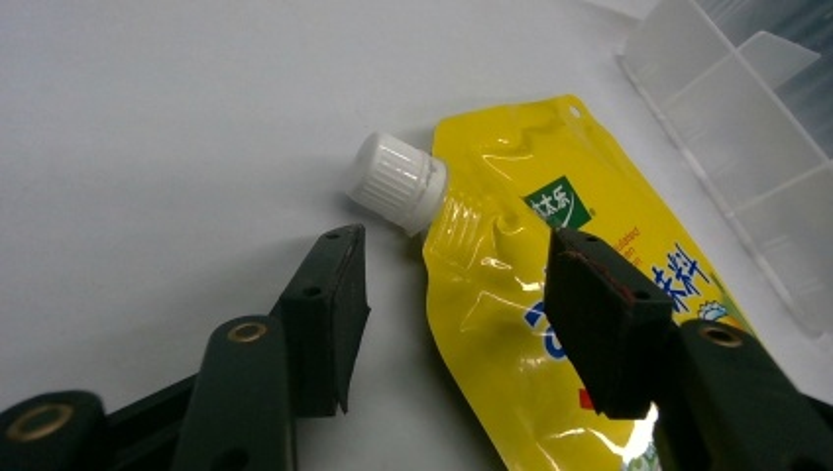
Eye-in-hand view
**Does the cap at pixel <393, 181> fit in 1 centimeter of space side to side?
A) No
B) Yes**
A

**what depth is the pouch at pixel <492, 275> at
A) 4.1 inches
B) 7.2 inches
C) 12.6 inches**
A

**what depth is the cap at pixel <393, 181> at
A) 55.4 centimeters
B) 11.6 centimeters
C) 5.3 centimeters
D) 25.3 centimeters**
B

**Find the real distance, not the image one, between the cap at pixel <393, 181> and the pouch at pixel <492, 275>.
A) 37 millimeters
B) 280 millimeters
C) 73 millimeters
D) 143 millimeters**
A

